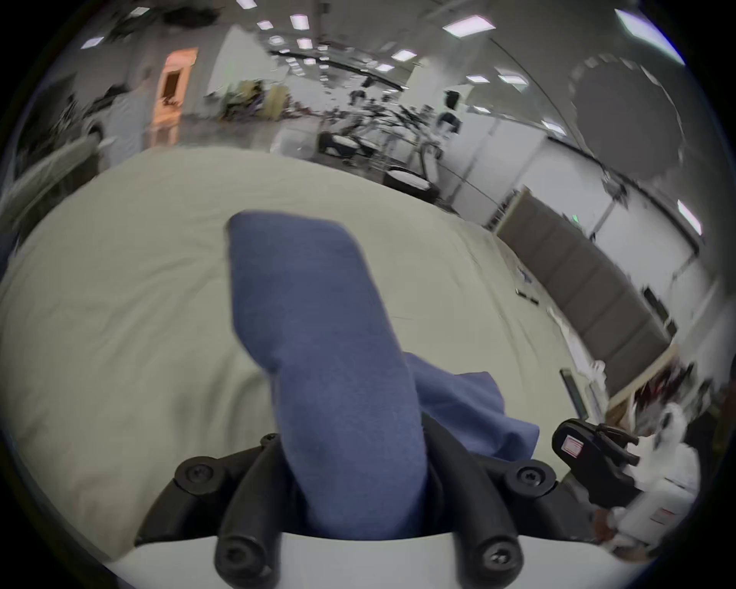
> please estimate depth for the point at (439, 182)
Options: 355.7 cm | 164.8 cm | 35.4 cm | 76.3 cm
355.7 cm
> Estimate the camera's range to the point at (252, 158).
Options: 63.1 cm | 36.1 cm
63.1 cm
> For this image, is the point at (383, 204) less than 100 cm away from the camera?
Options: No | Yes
Yes
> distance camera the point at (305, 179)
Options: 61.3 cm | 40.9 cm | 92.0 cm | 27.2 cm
61.3 cm
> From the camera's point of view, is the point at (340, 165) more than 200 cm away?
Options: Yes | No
Yes
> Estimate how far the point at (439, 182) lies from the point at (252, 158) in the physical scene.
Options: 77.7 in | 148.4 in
148.4 in
